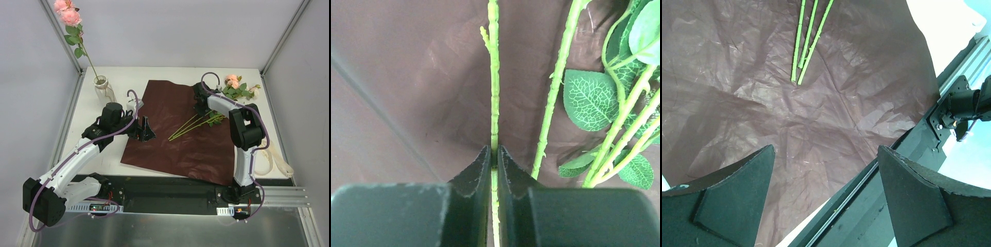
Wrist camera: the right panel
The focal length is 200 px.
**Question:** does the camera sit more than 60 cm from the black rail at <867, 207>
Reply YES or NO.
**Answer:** NO

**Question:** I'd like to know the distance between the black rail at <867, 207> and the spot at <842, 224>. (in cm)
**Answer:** 6.0

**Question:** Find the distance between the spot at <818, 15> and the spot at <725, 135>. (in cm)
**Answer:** 24.0

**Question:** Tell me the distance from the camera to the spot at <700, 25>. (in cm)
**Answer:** 25.1

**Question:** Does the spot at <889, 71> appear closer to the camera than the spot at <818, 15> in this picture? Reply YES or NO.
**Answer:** NO

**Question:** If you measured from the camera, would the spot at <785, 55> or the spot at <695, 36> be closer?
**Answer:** spot at <695, 36>

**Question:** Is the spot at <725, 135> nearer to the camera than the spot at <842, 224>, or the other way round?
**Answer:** spot at <725, 135>

